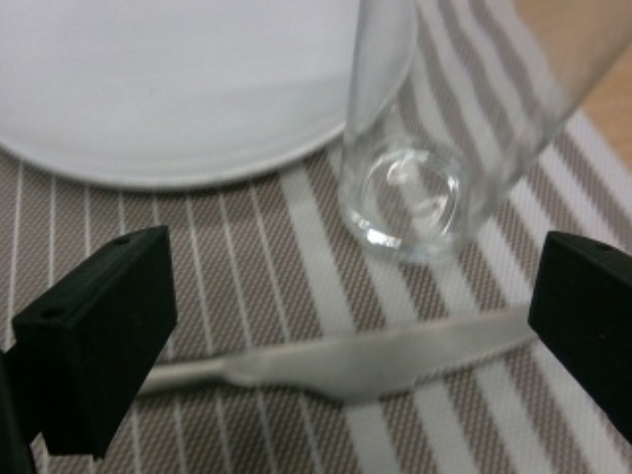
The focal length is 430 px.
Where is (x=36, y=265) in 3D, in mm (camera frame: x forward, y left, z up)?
(152, 100, -10)

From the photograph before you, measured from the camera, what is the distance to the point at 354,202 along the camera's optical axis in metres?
0.149

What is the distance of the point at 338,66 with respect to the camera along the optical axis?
0.659ft

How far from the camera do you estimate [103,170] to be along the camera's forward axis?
15.3cm

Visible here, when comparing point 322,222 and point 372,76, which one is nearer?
point 372,76

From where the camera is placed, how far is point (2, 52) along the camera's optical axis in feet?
0.630

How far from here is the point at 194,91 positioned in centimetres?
19.3

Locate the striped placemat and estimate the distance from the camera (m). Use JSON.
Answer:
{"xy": [232, 267], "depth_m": 0.156}

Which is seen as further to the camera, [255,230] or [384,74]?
[255,230]

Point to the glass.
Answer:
(409,198)

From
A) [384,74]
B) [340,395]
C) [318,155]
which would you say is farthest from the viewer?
[318,155]

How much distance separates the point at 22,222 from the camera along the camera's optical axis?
6.32 inches

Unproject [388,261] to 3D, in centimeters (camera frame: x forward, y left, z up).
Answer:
(16.1, -2.7, -0.9)

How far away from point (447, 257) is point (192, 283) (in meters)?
0.093

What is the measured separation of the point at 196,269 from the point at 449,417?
9.9 cm

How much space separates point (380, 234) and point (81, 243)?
109mm

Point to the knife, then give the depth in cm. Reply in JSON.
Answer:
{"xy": [338, 360], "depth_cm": 13.7}

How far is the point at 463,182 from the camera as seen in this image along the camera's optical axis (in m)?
0.120

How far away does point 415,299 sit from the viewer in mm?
154

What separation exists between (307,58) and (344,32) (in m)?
0.024
